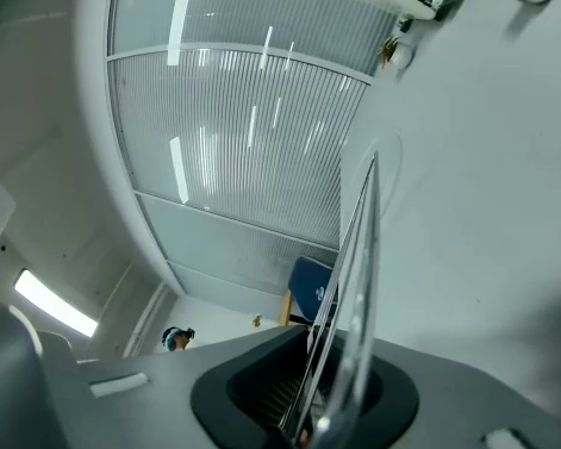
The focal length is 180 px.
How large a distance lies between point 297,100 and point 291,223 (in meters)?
0.765

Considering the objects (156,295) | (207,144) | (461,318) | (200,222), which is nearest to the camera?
(461,318)

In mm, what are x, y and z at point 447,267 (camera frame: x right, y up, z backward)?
(138, -34, -108)

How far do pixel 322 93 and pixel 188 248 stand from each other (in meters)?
1.836

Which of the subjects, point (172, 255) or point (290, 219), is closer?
point (290, 219)

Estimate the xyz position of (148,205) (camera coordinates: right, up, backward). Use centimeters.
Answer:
(-125.5, 19.6, -156.3)

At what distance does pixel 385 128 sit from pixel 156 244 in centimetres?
241.6

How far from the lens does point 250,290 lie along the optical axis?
2.148 metres

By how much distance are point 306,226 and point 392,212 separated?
1027 mm

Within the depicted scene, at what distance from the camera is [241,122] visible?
0.893m

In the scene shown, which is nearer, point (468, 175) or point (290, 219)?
point (468, 175)

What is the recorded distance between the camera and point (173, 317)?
110.23 inches

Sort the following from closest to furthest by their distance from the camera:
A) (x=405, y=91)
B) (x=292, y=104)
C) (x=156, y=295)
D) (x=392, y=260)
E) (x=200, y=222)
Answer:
(x=392, y=260) → (x=405, y=91) → (x=292, y=104) → (x=200, y=222) → (x=156, y=295)

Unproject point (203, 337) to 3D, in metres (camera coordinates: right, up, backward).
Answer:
(-1.349, -1.833, -2.610)

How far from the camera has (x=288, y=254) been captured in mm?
1498

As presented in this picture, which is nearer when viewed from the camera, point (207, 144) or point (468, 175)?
point (468, 175)

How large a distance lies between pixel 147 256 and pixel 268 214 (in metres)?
2.189

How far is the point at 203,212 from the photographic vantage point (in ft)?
4.652

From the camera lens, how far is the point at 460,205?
4.33 inches

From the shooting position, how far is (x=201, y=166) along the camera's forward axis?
44.60 inches

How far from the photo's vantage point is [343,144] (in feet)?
2.719

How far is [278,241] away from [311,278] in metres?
0.622

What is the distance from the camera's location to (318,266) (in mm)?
791
